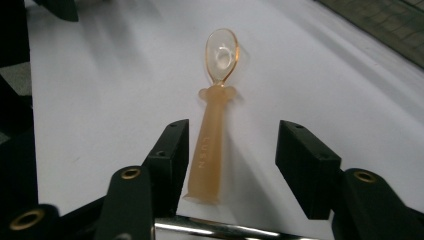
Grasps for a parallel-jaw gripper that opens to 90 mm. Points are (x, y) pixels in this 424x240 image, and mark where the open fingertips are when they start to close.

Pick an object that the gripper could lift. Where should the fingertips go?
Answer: [[187, 128], [239, 130]]

